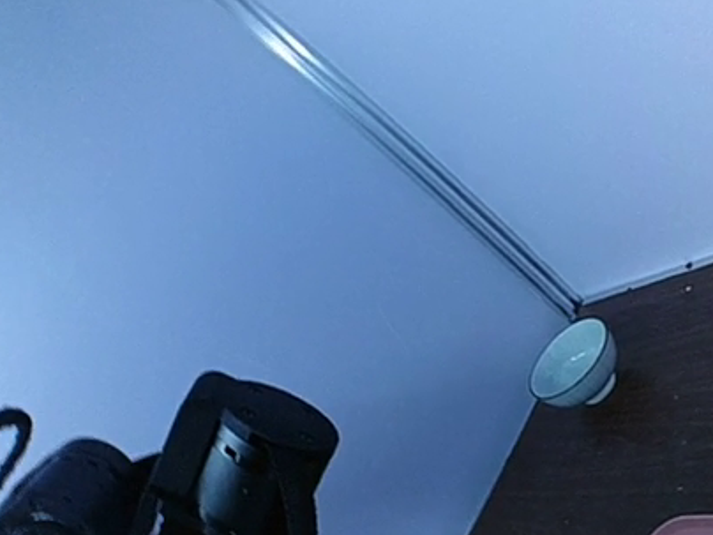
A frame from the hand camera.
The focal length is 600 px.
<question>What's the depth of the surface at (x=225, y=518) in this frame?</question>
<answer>9.2 inches</answer>
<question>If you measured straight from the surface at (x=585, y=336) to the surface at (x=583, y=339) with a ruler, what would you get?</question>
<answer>0.2 inches</answer>
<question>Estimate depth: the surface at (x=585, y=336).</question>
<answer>25.3 inches</answer>
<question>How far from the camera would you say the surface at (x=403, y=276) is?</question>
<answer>30.5 inches</answer>
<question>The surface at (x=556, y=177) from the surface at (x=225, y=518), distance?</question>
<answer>23.4 inches</answer>
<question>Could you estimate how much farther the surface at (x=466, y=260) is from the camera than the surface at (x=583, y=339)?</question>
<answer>6.8 inches</answer>
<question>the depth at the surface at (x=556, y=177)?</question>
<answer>27.6 inches</answer>
